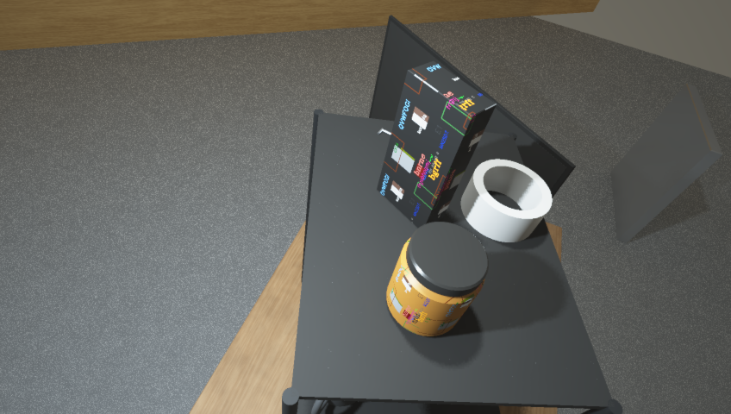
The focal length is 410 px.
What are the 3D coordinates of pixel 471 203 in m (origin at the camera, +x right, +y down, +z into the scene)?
(0.133, -0.004, 0.517)

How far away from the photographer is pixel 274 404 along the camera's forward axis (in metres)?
0.824

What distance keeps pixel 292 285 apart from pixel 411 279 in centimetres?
67.8

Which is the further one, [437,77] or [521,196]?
[521,196]

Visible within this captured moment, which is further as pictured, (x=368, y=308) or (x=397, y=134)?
(x=397, y=134)

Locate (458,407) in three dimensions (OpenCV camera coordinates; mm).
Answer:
(140, 303, 624)

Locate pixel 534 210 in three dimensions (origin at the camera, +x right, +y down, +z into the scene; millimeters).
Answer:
(203, 5, 495)

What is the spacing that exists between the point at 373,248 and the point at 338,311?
9.1 cm

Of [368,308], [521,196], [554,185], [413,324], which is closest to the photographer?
[413,324]

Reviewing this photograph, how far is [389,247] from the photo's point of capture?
1.594 feet

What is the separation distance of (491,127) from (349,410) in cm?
58.3

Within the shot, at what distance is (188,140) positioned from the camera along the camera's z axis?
242.0 cm

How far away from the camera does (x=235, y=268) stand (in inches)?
75.86

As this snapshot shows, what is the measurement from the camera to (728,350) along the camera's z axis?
6.759 ft

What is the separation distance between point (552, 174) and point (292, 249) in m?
0.638

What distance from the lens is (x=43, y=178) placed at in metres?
2.087

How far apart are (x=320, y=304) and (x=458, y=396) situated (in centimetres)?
15.9

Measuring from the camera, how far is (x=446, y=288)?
1.151 feet

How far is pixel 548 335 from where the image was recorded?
443mm

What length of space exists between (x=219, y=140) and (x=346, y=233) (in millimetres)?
2188

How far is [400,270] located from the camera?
1.263ft

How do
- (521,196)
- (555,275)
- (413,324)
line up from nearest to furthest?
(413,324), (555,275), (521,196)
